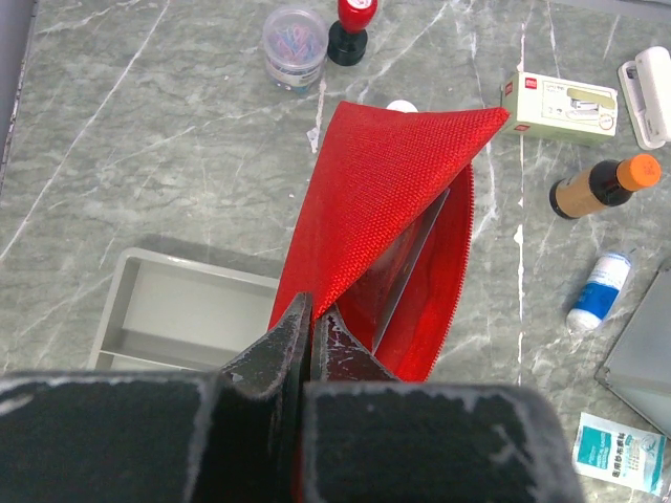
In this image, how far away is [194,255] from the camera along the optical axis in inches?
15.06

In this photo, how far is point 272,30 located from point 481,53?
23.8cm

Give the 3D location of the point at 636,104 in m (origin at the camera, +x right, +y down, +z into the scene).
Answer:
(0.344, -0.171, 0.462)

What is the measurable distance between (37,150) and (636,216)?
621 mm

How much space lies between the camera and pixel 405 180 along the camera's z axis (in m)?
0.12

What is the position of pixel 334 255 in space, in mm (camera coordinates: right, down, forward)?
(0, 0, 127)

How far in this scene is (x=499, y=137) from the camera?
1.454 ft

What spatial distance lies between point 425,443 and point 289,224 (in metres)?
0.37

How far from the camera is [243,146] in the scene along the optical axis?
0.40 m

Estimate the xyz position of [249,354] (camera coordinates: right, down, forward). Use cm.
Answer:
(-1.9, 2.3, 9.2)

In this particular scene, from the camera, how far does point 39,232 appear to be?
366 millimetres

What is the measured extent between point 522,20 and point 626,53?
0.13m

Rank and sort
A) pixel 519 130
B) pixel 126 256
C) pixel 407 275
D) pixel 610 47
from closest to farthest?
pixel 407 275 < pixel 126 256 < pixel 519 130 < pixel 610 47

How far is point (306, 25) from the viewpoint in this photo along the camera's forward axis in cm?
37.2

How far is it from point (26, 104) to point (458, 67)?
434 mm

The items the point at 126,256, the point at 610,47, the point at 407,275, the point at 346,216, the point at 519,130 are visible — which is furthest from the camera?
the point at 610,47

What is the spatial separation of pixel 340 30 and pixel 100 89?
0.24m

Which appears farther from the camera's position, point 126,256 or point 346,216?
point 126,256

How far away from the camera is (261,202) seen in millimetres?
398

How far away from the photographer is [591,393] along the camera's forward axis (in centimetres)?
41.9

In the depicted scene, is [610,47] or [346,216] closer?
[346,216]

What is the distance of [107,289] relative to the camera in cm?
36.8

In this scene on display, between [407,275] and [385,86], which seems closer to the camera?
[407,275]
